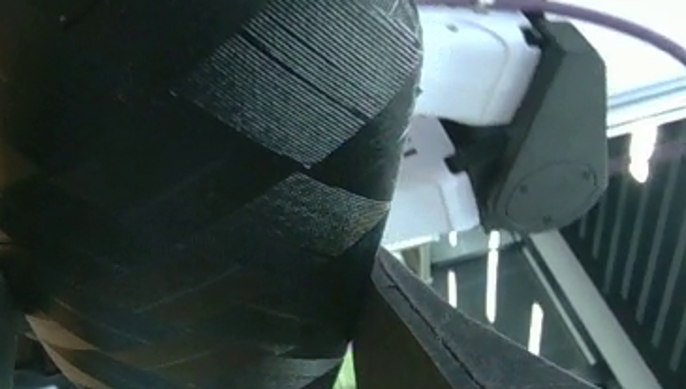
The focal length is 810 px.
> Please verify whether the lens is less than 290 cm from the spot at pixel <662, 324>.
Nope.
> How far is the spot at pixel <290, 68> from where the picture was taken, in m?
0.091 m.
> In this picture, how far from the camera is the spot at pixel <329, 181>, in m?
0.101 m.
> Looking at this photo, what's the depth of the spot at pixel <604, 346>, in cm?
401.1 cm.
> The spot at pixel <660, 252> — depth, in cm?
375.7 cm.
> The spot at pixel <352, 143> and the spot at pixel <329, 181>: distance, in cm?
0.5 cm.
